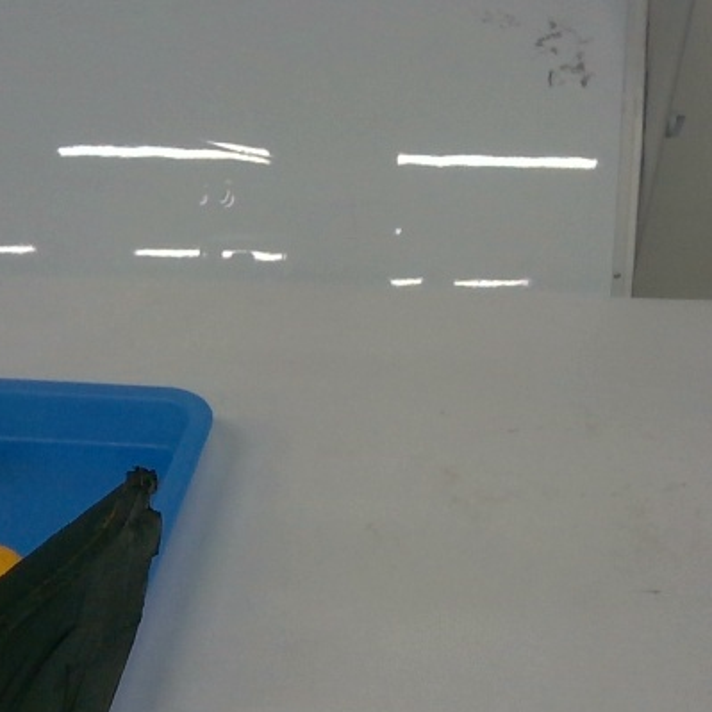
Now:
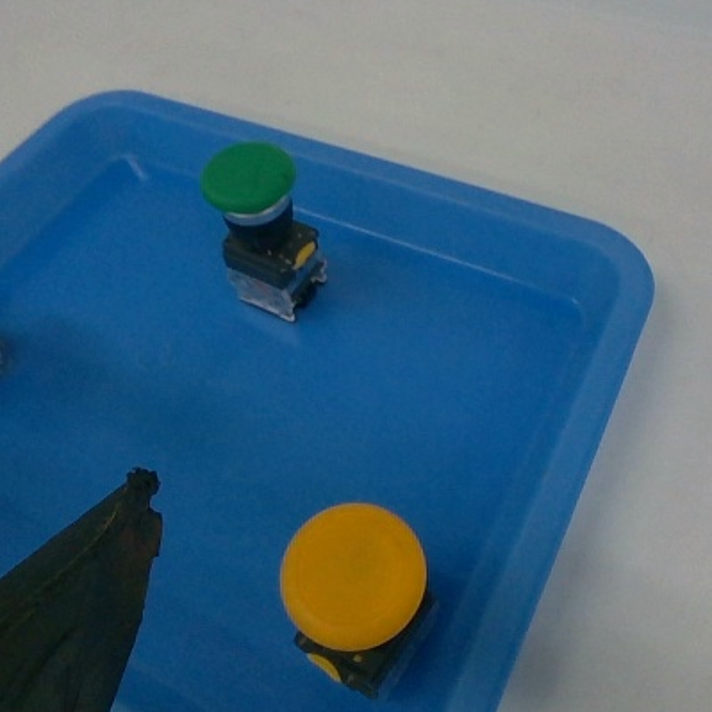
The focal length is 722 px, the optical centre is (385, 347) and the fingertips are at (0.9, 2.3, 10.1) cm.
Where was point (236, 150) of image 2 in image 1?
out of view
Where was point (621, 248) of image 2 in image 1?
[189, 399]
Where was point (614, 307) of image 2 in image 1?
[184, 432]
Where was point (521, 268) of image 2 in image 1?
[119, 434]
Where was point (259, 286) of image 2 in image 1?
out of view
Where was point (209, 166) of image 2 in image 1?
out of view
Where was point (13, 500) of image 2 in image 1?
out of view
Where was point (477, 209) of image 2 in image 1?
[81, 397]
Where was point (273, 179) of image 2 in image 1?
out of view
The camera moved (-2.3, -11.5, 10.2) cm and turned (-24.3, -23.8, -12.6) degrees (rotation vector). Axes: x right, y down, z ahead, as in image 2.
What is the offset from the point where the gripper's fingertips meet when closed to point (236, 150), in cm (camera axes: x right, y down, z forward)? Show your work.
In image 1: out of view, so can't triangulate
Depth ~ 28.9 cm
Right of the camera = (x - centre x) * depth / focal length = (236 - 385) * 28.9 / 722 = -6.0 cm
Down from the camera = (y - centre y) * depth / focal length = (150 - 347) * 28.9 / 722 = -7.9 cm
From the fingertips = (right, down, depth) - fingertips = (-6.0, -7.9, 28.9) - (0.9, 2.3, 10.1) = (-6.9, -10.2, 18.8) cm
Between the fingers? no
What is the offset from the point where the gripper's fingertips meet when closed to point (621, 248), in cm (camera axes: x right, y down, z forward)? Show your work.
In image 1: (189, 399)
Lens distortion: small
Corrected for the turn = (189, 399) rotated by (24.3, 23.8, 12.6) degrees = (523, 69)
Disparity in y = 69 - 248 = -179 px
Pixels from centre = 69 - 347 = -278 px
Depth = (focal length * move down - pixels from centre * move ahead) / disparity = (722 * (-11.5) - (-278) * 10.2) / (-179) = (-8303 - (-2835.6)) / (-179) = -5467.4 / (-179) = 30.5 cm
Right of the camera = (x - centre x) * depth / focal length = (621 - 385) * 30.5 / 722 = 10.0 cm
Down from the camera = (y - centre y) * depth / focal length = (248 - 347) * 30.5 / 722 = -4.2 cm
From the fingertips = (right, down, depth) - fingertips = (10.0, -4.2, 30.5) - (0.9, 2.3, 10.1) = (9.1, -6.5, 20.4) cm
Between the fingers? no
